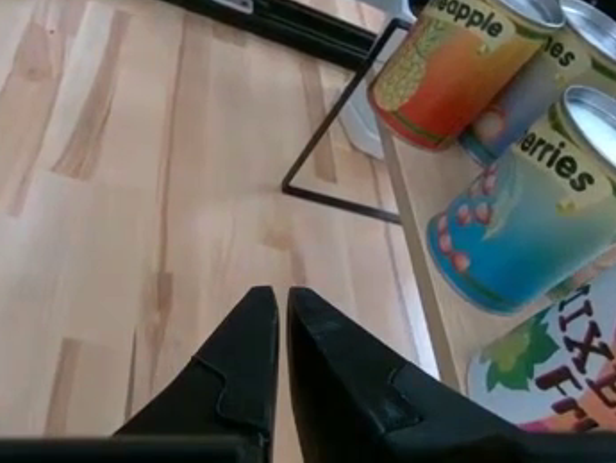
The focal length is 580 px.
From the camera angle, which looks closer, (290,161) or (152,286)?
(152,286)

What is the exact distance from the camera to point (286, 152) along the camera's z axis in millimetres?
554

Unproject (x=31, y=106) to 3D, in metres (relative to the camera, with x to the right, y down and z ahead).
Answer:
(-0.218, -0.098, 0.436)

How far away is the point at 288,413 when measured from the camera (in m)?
0.389

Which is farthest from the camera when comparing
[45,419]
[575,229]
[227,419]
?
[45,419]

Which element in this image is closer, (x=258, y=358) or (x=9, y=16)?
(x=258, y=358)

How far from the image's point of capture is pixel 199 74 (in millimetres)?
564

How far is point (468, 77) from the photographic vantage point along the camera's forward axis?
341 millimetres

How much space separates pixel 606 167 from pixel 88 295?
0.964 ft

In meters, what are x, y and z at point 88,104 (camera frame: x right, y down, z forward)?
(-0.183, -0.105, 0.466)

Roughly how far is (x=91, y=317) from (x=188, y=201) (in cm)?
13.4

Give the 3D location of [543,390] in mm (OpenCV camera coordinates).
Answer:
(90, 61, 237)

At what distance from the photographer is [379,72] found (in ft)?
1.270

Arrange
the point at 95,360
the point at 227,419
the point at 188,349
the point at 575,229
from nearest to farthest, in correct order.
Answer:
the point at 227,419
the point at 575,229
the point at 95,360
the point at 188,349

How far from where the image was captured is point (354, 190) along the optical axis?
0.567m

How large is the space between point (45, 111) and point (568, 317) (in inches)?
15.29

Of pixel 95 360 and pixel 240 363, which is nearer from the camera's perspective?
pixel 240 363

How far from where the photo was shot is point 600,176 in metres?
0.251

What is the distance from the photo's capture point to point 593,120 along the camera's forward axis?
0.873ft

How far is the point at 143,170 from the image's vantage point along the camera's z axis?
1.487 ft

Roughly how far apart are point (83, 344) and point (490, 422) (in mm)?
323

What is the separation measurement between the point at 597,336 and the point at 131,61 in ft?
1.474

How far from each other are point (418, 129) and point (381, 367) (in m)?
0.310
